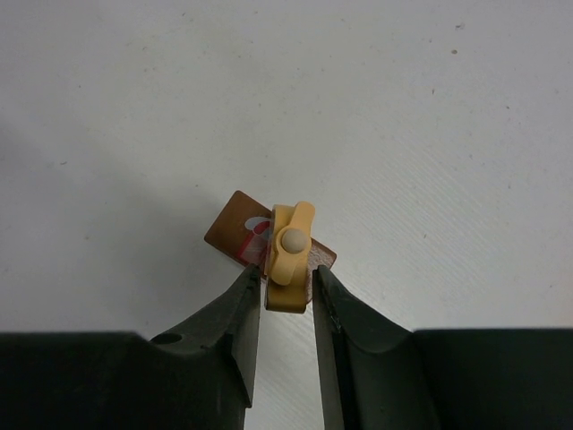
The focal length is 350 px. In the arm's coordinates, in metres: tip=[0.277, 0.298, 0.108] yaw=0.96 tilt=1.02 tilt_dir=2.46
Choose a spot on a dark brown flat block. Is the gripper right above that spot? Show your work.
Dark brown flat block: pixel (234, 228)
Where the gripper would land: (286, 272)
Offset right in the picture ≈ -0.023 m
Offset up in the picture ≈ 0.021 m
Picture right, in the arm's axes = (cos(yaw), sin(yaw)) = (cos(0.96), sin(0.96)) = (0.574, 0.819)
Picture up, in the arm's axes = (-sin(yaw), cos(yaw)) = (-0.819, 0.574)
Move = offset right × picture right + offset up × picture up = -0.023 × (0.574, 0.819) + 0.021 × (-0.819, 0.574) = (-0.030, -0.007) m
Goal = tip + move = (0.277, 0.298) + (-0.030, -0.007) = (0.247, 0.291) m
Length of the move = √((-0.030)² + (-0.007)²) = 0.031 m
Lined up (within 0.02 m)? 0.031 ≥ 0.02, so no
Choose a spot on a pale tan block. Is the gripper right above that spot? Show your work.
Pale tan block: pixel (290, 246)
Where the gripper would land: (286, 272)
Offset right in the picture ≈ 0.001 m
Offset up in the picture ≈ 0.009 m
Picture right, in the arm's axes = (cos(yaw), sin(yaw)) = (cos(0.96), sin(0.96)) = (0.574, 0.819)
Picture up, in the arm's axes = (-sin(yaw), cos(yaw)) = (-0.819, 0.574)
Move = offset right × picture right + offset up × picture up = 0.001 × (0.574, 0.819) + 0.009 × (-0.819, 0.574) = (-0.007, 0.006) m
Goal = tip + move = (0.277, 0.298) + (-0.007, 0.006) = (0.270, 0.304) m
Length of the move = √((-0.007)² + 0.006²) = 0.009 m
Lined up (within 0.02 m)? 0.009 < 0.02, so yes
